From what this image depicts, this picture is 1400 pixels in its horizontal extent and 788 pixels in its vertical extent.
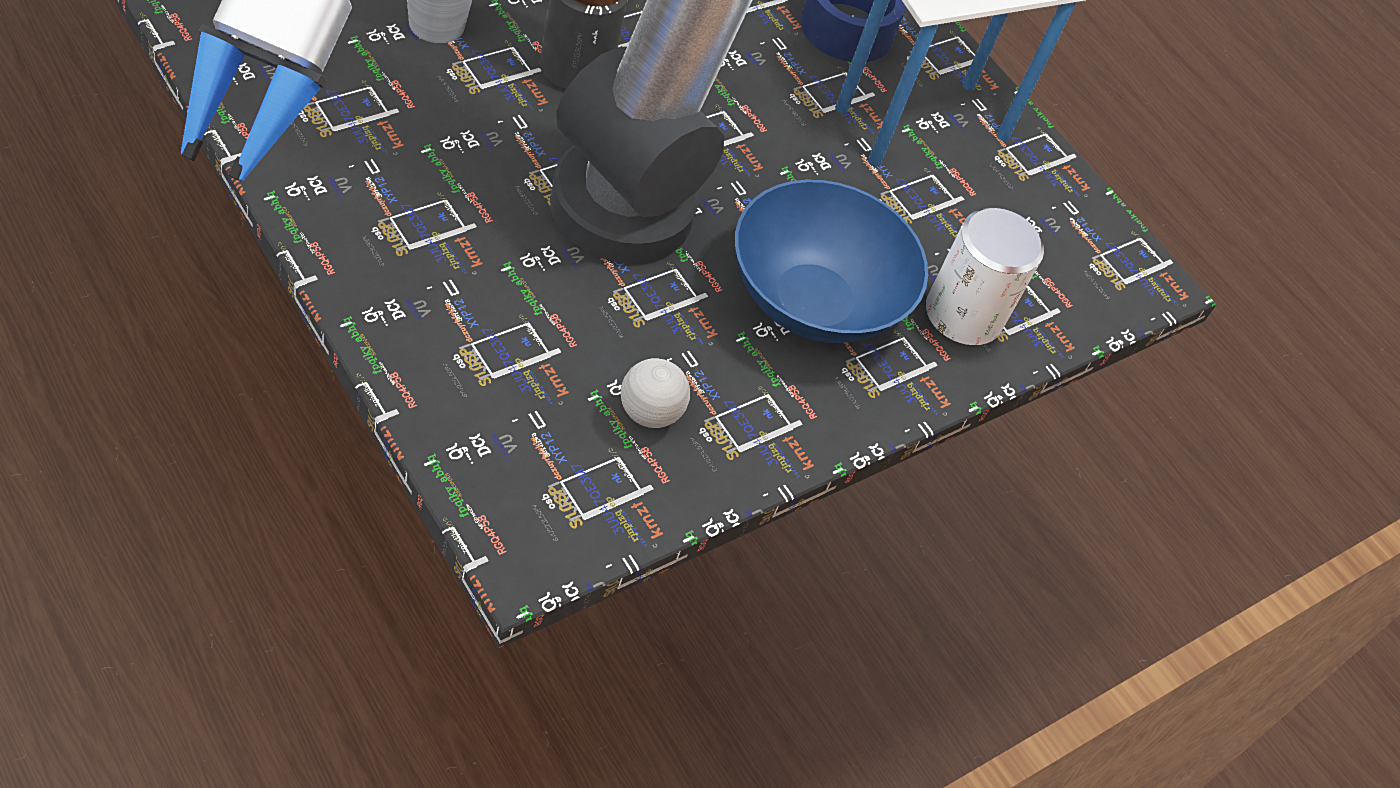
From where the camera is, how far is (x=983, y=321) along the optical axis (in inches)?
56.85

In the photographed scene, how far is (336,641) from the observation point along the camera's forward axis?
6.128ft

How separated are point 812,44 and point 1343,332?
1.21 m

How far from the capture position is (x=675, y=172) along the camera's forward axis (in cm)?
138.5

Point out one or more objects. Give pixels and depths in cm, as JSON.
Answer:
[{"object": "can", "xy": [984, 276], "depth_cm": 140.0}]

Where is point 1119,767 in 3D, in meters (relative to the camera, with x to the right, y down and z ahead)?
(0.313, 0.279, 1.225)

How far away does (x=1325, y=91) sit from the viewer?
2.82 meters

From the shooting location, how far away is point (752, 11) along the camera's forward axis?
66.31 inches

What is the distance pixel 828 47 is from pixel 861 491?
677 millimetres

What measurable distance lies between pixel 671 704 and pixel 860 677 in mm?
238

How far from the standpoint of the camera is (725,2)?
1.28 metres

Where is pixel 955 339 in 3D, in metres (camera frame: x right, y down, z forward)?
(0.229, -0.049, 1.468)

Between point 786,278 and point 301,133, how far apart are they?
1.485 feet

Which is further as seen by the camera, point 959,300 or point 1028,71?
point 1028,71

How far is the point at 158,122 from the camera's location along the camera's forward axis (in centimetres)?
226.2

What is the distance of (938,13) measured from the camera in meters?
1.44

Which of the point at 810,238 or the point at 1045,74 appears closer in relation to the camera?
the point at 810,238

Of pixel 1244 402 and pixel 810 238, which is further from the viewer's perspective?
pixel 1244 402
